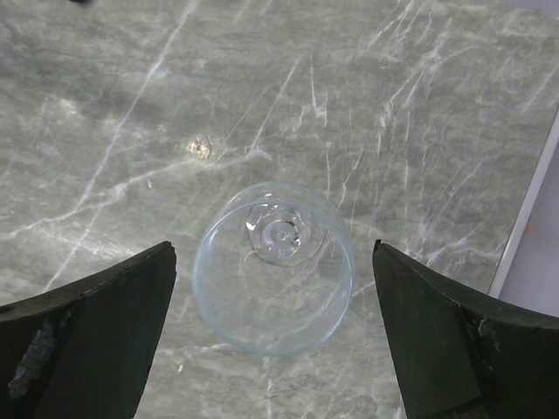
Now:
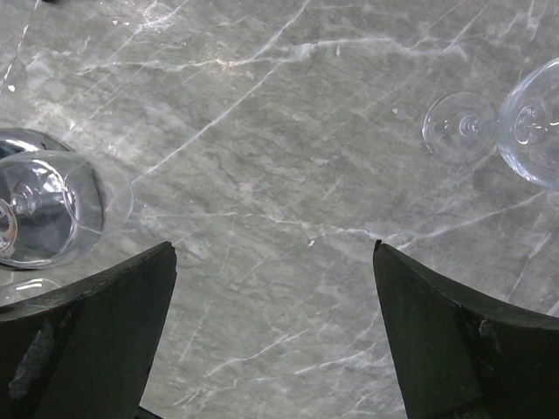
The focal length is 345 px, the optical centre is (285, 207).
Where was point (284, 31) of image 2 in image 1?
[96, 179]
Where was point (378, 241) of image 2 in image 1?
[245, 351]
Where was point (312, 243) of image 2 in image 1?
[181, 368]
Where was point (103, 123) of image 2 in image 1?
out of view
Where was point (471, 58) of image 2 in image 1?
[274, 157]
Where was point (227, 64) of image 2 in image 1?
[54, 220]
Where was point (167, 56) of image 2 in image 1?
[0, 227]
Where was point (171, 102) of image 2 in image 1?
[13, 267]
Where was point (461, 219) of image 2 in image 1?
[321, 309]
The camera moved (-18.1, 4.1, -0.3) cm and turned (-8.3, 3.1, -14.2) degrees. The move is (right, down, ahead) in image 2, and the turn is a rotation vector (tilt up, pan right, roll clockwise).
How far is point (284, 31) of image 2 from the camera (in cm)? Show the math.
In image 1: (96, 179)
Lens distortion: small
Without the rotation = (96, 179) rotated by (8.3, -3.1, 14.2) degrees = (84, 75)
Parallax in x = 84 - 284 = -200 px
Pixels from centre = 84 - 285 = -201 px
Depth = (focal length * move right - pixels from centre * move ahead) / parallax = (345 * (-18.1) - (-201) * (-0.3)) / (-200) = (-6244.5 - 60.3) / (-200) = -6304.8 / (-200) = 31.5 cm
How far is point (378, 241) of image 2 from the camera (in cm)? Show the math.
In image 1: (245, 351)
Lens distortion: small
Without the rotation = (245, 351) rotated by (8.3, -3.1, 14.2) degrees = (201, 281)
Parallax in x = 201 - 378 = -177 px
Pixels from centre = 201 - 285 = -84 px
Depth = (focal length * move right - pixels from centre * move ahead) / parallax = (345 * (-18.1) - (-84) * (-0.3)) / (-177) = (-6244.5 - 25.2) / (-177) = -6269.7 / (-177) = 35.4 cm
